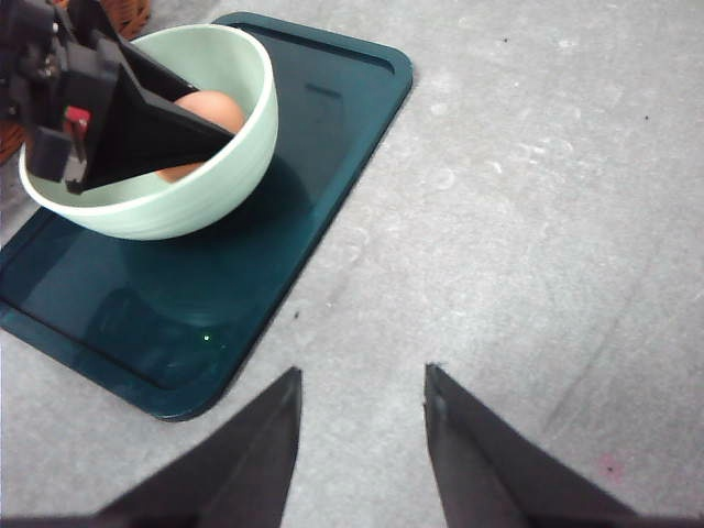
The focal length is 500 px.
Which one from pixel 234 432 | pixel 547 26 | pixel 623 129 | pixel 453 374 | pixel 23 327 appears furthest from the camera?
pixel 547 26

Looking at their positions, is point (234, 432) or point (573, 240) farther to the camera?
point (573, 240)

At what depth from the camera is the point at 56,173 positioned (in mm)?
189

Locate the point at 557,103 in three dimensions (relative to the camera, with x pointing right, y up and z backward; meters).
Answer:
(0.121, 0.098, -0.309)

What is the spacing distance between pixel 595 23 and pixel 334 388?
0.302 metres

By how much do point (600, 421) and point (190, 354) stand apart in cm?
19.2

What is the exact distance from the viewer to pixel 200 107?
0.846 ft

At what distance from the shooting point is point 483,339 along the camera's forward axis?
0.793 ft

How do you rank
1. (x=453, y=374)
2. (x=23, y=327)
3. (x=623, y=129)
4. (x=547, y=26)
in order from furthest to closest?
1. (x=547, y=26)
2. (x=623, y=129)
3. (x=23, y=327)
4. (x=453, y=374)

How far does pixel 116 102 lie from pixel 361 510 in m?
0.199

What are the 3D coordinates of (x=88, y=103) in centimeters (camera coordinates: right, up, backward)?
(-10.2, 5.9, -18.7)

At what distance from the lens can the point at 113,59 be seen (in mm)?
192

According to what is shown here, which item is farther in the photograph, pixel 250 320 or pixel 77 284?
pixel 77 284

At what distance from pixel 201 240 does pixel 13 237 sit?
0.367 ft

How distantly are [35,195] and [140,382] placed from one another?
97 mm

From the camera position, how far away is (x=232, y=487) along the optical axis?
7.5cm

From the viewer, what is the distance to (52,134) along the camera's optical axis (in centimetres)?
18.1

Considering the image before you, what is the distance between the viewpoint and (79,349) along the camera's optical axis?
249 mm

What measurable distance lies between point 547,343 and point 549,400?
2.7cm

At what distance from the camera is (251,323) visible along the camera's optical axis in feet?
0.812

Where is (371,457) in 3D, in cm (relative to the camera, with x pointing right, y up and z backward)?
(0.4, -8.6, -22.1)

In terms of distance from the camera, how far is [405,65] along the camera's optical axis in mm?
326

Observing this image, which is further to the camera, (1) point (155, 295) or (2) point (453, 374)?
(1) point (155, 295)
